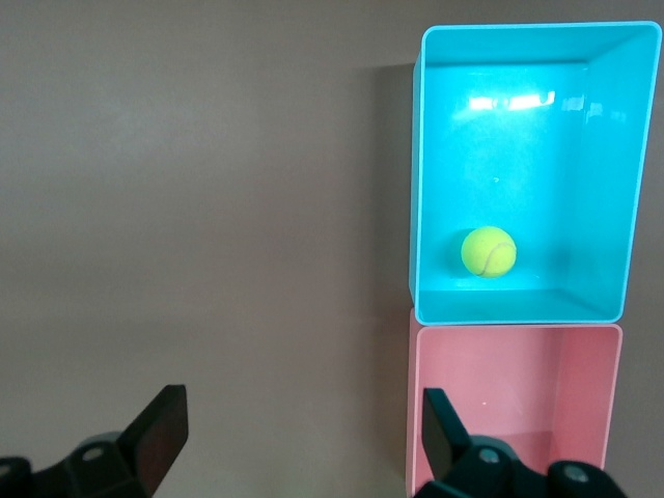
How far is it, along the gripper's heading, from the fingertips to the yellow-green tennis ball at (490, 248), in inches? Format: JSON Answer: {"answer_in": 13.0}
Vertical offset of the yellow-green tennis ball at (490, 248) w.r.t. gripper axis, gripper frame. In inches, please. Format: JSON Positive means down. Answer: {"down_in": -1.0}
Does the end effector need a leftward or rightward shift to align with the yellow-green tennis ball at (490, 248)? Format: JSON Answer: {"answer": "right"}
